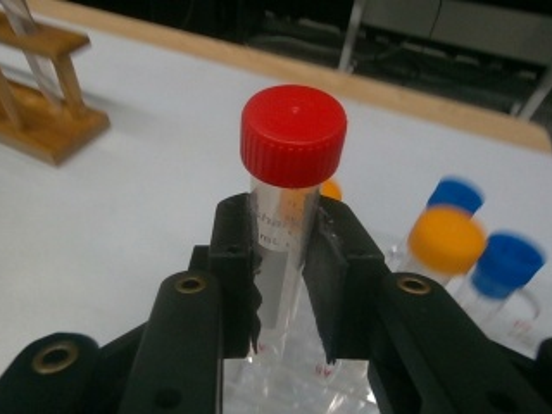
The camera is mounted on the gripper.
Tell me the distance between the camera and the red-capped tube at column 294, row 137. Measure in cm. 5.6
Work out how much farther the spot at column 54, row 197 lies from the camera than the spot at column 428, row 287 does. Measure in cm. 19.7
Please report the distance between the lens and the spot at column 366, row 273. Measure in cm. 7.4
